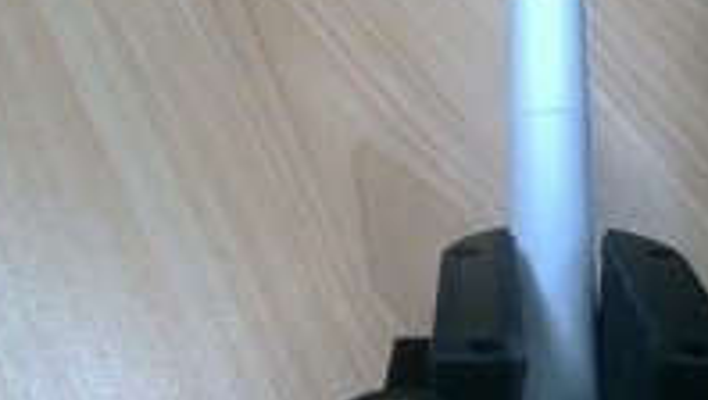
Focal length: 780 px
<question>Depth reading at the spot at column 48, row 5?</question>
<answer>Around 20.3 cm</answer>
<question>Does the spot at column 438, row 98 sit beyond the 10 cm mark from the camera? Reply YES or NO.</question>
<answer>YES</answer>
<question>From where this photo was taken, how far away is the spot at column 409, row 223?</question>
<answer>Around 16.0 cm</answer>
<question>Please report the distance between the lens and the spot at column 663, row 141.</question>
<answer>Around 16.3 cm</answer>
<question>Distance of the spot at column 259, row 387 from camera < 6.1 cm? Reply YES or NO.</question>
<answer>NO</answer>
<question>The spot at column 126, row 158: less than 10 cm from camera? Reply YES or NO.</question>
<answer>NO</answer>
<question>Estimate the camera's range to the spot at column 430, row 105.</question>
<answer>Around 17.5 cm</answer>
